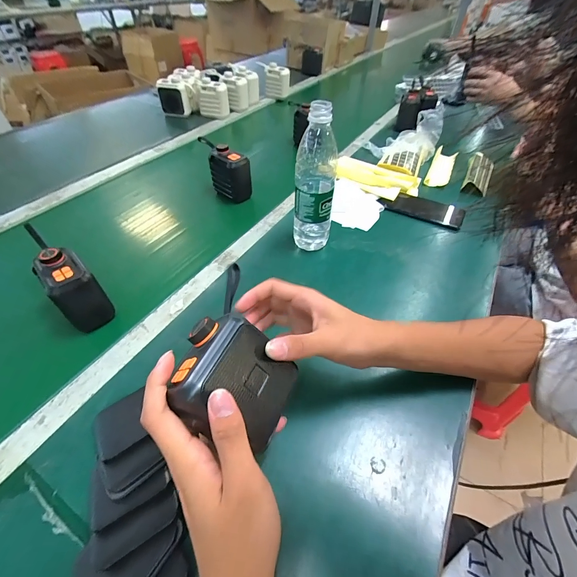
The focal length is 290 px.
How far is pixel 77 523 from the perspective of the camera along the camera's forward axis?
26.8 centimetres

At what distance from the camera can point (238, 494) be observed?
0.576 feet

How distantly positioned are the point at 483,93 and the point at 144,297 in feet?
3.683

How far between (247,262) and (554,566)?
505mm

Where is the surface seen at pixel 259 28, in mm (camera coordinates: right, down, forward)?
(-201, -1805, 2140)

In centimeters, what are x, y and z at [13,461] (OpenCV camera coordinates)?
(-28.5, 18.0, 29.9)

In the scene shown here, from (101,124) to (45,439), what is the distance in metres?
0.948

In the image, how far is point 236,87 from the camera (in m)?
0.975

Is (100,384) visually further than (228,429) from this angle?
Yes

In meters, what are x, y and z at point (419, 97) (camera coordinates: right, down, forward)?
(0.393, -0.566, 0.903)

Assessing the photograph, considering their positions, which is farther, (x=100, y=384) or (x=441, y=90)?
(x=441, y=90)

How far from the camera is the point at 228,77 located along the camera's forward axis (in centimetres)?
96.8

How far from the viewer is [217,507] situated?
17.6 cm

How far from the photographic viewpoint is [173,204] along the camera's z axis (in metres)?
0.723

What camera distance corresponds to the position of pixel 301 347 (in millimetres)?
249

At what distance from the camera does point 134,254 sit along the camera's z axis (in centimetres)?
75.1

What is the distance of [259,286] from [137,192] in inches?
21.65

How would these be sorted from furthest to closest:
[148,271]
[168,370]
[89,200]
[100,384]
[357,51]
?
[357,51], [148,271], [89,200], [100,384], [168,370]

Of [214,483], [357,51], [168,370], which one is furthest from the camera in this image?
[357,51]

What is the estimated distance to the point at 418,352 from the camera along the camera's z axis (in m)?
0.301

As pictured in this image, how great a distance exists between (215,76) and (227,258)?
2.504 feet

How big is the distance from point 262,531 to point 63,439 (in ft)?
0.901

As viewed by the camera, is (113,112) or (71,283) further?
(113,112)
